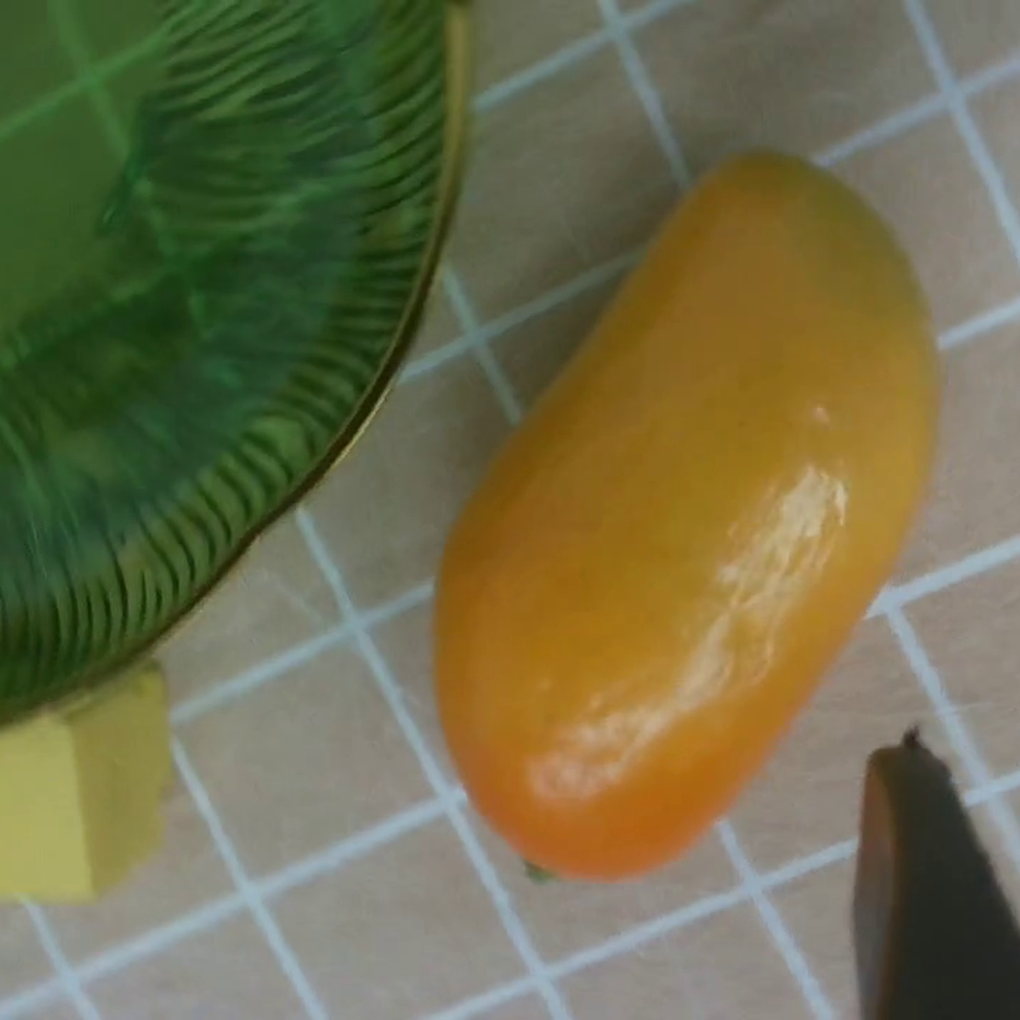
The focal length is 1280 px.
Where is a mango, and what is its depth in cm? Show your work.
Pixel: (689, 526)
Edges: (483, 816), (895, 240)
Apparent span = sqrt((895 - 483)^2 + (816 - 240)^2) = 708 px
True span: about 11.4 cm
Distance from the camera = focal length * true span / apparent span = 1280 * 11.4 / 708 = 20.6 cm
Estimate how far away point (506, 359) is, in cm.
24.9
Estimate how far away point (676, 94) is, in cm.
23.7
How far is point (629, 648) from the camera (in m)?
0.198
